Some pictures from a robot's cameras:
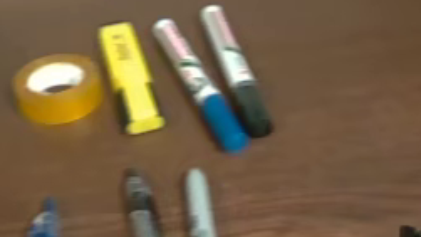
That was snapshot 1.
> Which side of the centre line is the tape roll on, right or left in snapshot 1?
Left.
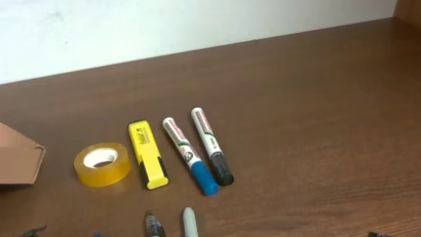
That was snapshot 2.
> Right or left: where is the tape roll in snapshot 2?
Left.
